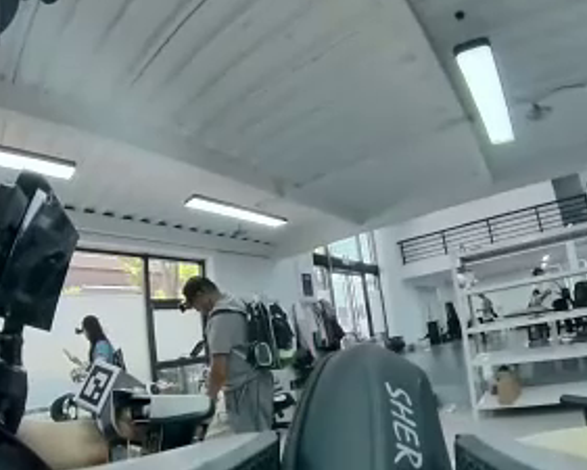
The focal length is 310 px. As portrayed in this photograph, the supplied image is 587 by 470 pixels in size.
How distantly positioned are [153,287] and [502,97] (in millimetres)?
6360

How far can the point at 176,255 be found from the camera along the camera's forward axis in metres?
6.54

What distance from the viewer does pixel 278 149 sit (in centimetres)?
407.7

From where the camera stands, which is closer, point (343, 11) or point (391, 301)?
point (343, 11)

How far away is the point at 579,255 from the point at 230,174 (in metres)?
12.84

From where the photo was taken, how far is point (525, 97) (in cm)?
304.6

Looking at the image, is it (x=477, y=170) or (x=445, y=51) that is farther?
(x=477, y=170)

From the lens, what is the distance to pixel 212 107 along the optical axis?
326.5 cm

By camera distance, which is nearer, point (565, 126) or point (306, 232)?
point (565, 126)

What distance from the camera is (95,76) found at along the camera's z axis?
264.2 cm

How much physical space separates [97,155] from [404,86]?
3644 mm

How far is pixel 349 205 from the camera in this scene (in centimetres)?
590.9

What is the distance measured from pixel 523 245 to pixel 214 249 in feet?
19.44

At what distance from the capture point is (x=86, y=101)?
2.91 metres

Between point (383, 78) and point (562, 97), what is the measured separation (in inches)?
93.90

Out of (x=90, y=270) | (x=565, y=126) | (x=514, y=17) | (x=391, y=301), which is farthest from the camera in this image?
(x=391, y=301)

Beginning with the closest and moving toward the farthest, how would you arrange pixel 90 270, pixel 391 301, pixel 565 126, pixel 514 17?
pixel 514 17, pixel 565 126, pixel 90 270, pixel 391 301

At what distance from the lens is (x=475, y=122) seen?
3.33 meters

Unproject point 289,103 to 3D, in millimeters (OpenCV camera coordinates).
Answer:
(-70, -1383, 3283)

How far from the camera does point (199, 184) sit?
4.83 m

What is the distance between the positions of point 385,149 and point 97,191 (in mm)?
4212

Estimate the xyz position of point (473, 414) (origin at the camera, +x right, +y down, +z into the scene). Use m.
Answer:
(2.799, 2.854, 3.979)

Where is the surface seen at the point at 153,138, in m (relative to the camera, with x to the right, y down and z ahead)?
(-1.558, -1.073, 3.462)
